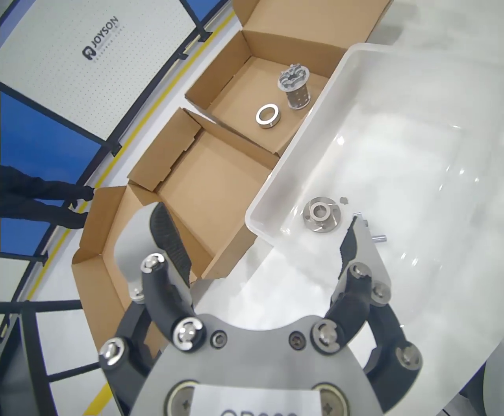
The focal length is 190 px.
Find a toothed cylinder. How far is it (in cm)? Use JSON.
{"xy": [296, 91], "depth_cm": 33.5}
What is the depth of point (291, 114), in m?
0.368
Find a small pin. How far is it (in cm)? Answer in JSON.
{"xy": [380, 238], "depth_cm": 25.1}
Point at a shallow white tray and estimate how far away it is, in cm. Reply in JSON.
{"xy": [301, 133], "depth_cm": 25.0}
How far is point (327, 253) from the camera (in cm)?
27.7
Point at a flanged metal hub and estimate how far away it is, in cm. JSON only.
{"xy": [320, 212], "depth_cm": 28.8}
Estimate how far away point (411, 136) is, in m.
0.272
